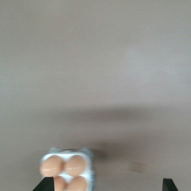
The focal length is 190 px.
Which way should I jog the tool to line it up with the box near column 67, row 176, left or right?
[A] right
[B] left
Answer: B
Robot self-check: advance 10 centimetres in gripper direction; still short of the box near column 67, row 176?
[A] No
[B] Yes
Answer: B
